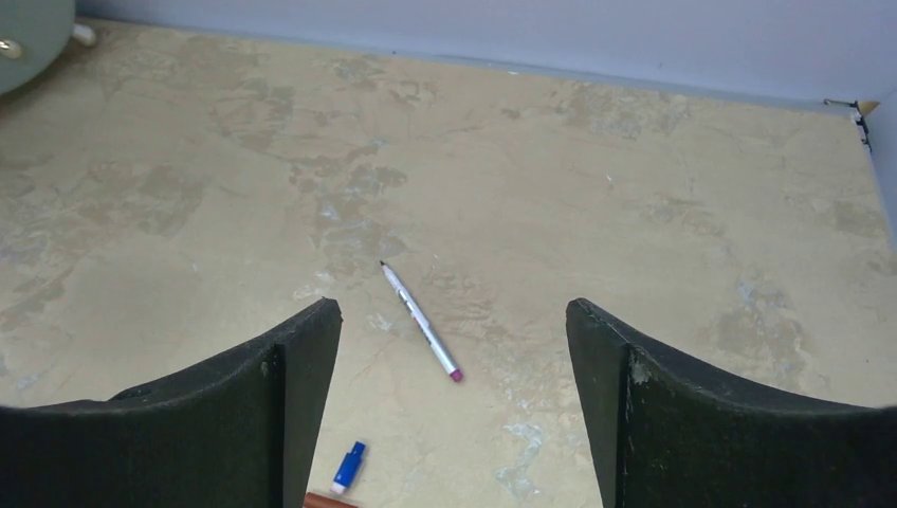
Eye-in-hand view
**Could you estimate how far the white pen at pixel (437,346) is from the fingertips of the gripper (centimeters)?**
25.8

